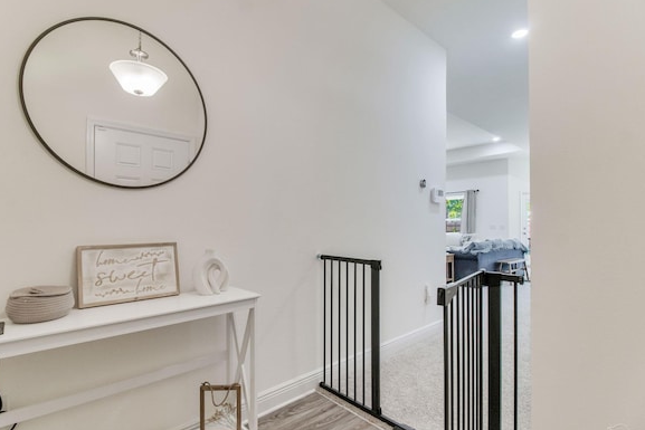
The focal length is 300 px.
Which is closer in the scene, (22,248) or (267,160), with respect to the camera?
(22,248)

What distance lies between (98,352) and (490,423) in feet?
5.81

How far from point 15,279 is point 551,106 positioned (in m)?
2.06

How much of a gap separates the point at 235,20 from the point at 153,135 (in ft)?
2.93

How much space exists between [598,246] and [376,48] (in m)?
2.41

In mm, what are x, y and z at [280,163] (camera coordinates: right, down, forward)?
(-287, -338, 2014)

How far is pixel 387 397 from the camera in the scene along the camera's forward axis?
2.03 meters

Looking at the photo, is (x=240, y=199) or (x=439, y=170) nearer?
(x=240, y=199)

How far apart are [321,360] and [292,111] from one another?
1.79 metres

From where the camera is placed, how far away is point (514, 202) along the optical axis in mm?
8585

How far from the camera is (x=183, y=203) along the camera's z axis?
1.59 m

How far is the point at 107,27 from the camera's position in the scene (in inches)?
54.6

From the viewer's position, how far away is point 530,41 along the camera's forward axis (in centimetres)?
109

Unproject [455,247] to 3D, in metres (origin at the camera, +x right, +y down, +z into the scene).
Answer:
(2.65, 0.66, 6.18)

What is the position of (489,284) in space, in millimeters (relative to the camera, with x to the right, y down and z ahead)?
(745, 314, 1390)

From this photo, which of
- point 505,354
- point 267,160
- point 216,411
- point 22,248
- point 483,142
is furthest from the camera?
point 483,142

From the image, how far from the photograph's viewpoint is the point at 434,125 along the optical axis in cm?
332

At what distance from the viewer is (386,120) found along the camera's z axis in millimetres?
2810

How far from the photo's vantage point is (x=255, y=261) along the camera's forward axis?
1.86 meters

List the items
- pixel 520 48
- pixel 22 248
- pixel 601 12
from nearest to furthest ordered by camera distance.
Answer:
pixel 601 12 < pixel 22 248 < pixel 520 48

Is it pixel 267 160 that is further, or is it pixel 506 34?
pixel 506 34

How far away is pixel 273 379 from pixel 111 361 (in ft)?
3.12

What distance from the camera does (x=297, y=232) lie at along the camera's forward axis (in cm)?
210
